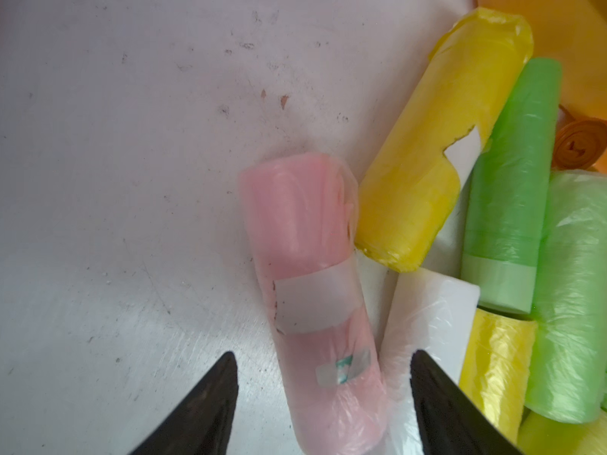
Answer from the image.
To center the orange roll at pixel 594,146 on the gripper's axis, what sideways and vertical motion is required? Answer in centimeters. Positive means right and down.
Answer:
18.8, -5.4
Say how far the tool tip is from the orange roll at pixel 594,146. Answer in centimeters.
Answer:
22.7
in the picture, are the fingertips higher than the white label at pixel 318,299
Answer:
nope
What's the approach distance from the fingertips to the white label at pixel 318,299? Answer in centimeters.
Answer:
2.2
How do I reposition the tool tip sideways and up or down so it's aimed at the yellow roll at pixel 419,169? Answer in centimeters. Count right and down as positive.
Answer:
5.0, -5.3
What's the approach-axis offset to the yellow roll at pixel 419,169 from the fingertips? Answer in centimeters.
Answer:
6.4
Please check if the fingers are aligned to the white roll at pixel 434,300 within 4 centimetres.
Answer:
nope
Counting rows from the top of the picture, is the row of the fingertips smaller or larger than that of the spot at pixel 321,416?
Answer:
smaller
